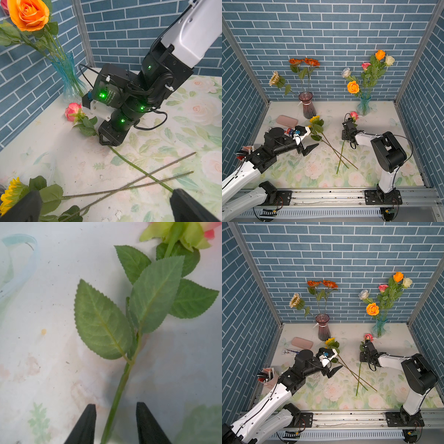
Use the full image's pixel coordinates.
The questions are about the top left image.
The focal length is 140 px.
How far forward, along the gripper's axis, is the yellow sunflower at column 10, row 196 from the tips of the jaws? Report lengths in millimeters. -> 139 millimeters in the pointing direction.
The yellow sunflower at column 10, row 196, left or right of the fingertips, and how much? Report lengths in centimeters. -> For the yellow sunflower at column 10, row 196: 21.8 centimeters to the left.
